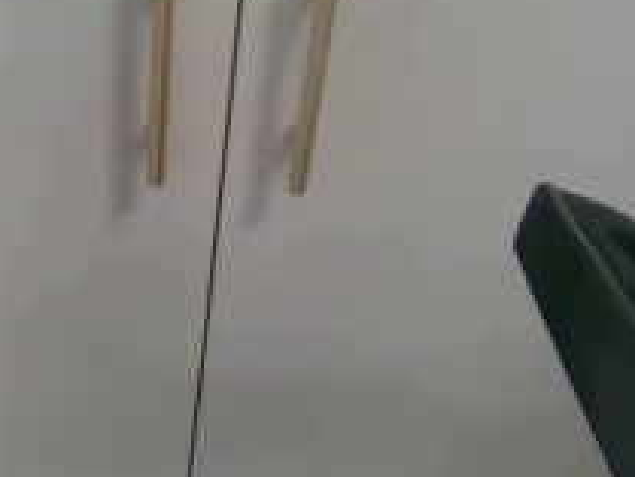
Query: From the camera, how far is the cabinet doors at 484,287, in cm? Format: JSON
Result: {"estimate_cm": 67.3}
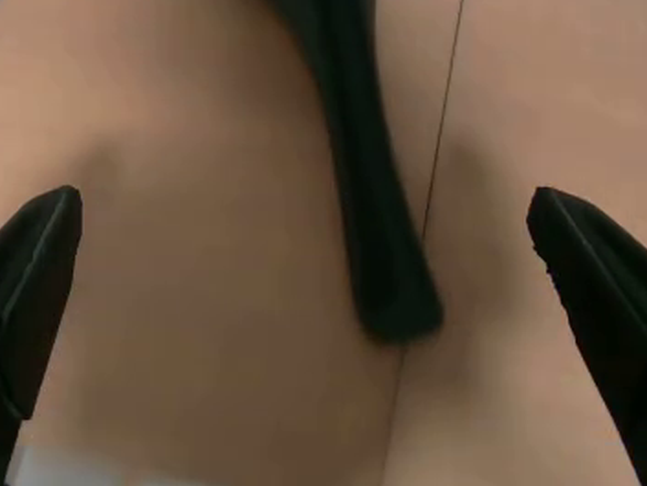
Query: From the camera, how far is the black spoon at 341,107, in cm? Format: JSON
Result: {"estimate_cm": 17.0}
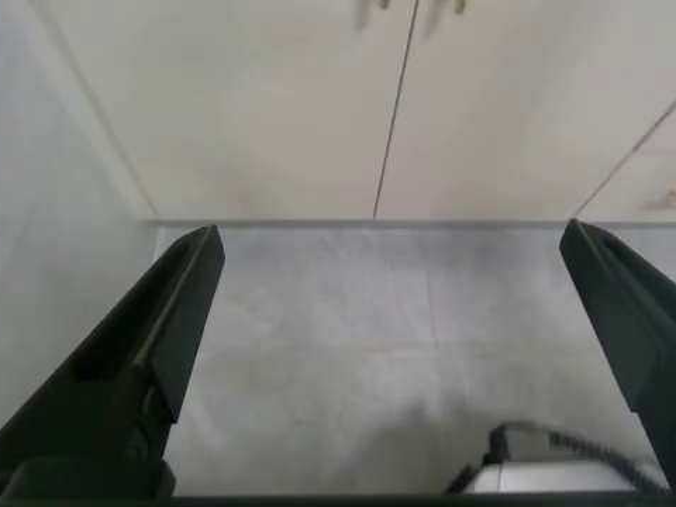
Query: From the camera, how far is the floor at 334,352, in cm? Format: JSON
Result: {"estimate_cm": 87.4}
